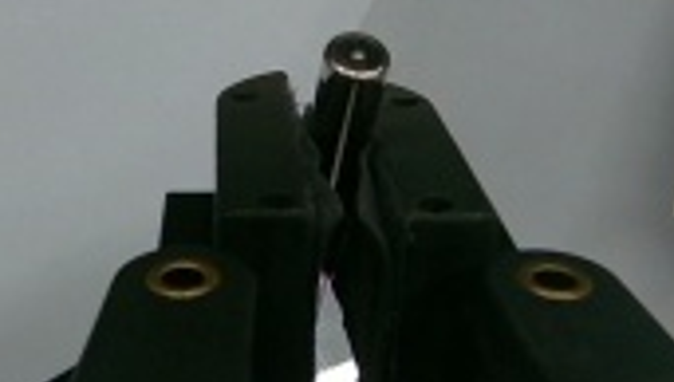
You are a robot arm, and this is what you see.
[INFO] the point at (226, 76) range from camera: 19.0 centimetres
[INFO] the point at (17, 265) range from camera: 16.0 centimetres
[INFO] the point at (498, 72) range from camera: 19.6 centimetres
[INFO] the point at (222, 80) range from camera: 18.9 centimetres
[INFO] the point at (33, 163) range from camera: 17.3 centimetres
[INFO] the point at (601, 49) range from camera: 20.2 centimetres
